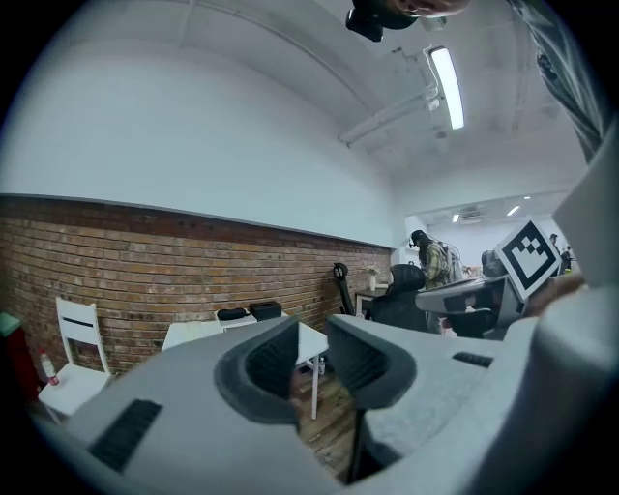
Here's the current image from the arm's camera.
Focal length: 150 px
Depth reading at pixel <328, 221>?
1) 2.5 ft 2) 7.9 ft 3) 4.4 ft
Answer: 3) 4.4 ft
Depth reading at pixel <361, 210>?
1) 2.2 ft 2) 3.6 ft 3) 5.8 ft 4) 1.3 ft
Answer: 3) 5.8 ft
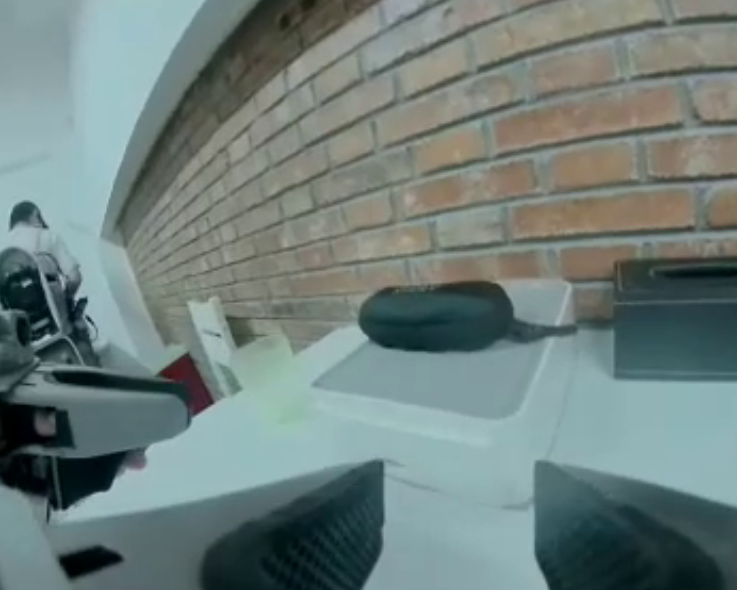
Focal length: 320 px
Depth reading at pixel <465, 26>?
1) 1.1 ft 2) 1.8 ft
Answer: 1) 1.1 ft
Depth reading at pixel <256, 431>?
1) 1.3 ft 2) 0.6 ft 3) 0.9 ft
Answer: 1) 1.3 ft
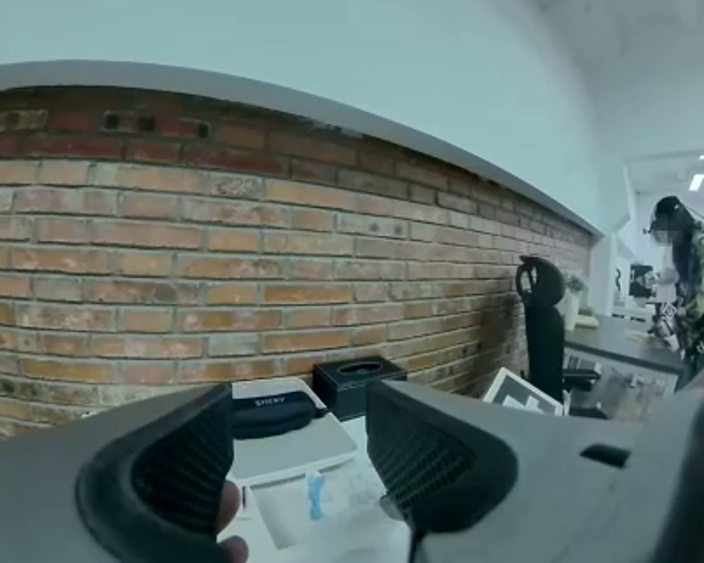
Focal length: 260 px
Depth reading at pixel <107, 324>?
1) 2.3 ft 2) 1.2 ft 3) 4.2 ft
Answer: 2) 1.2 ft
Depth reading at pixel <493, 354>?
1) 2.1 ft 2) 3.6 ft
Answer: 2) 3.6 ft
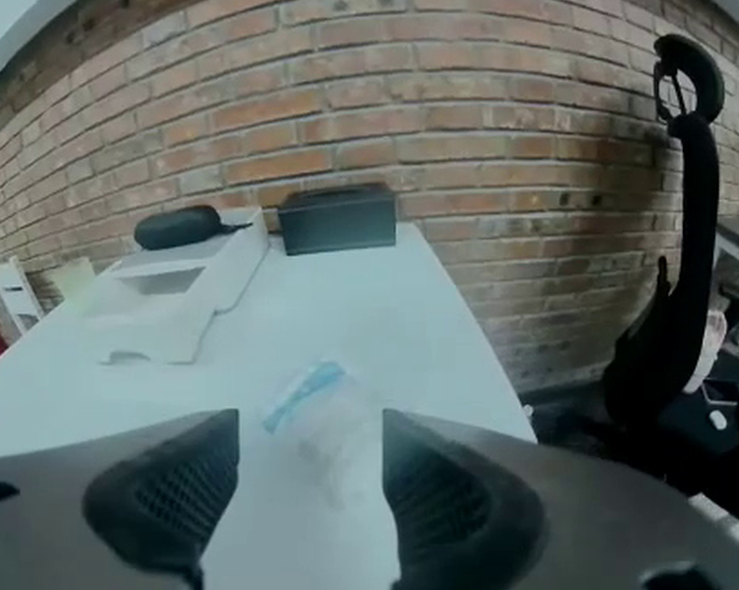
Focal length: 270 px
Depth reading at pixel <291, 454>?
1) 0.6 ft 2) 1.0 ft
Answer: 1) 0.6 ft
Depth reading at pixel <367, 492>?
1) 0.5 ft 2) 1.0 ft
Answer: 1) 0.5 ft
